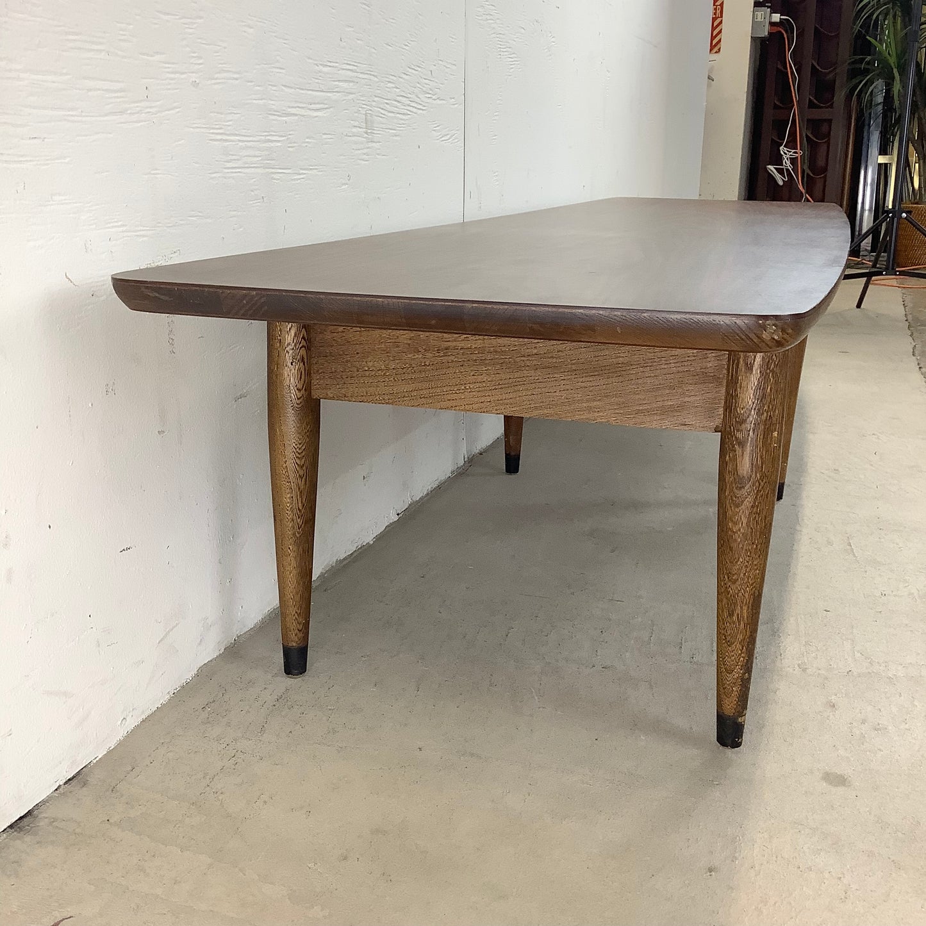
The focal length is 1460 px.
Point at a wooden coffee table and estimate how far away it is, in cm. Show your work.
Pixel: (546, 355)
Edge pixels: (118, 293), (802, 360)
Size in pixels = √((802 - 118)² + (360 - 293)²) = 687 px
Physical size ≈ 53.1 cm
Depth = focal length · physical size / size in pixels = 1460 · 53.1 / 687 = 112.8 cm
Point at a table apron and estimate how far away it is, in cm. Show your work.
Pixel: (522, 377)
Edge pixels: (311, 362), (722, 391)
Size in pixels = √((722 - 311)² + (391 - 362)²) = 412 px
Physical size ≈ 31.9 cm
Depth = focal length · physical size / size in pixels = 1460 · 31.9 / 412 = 113.0 cm
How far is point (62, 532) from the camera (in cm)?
113.0
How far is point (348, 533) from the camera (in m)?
1.59
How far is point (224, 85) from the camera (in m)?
1.25
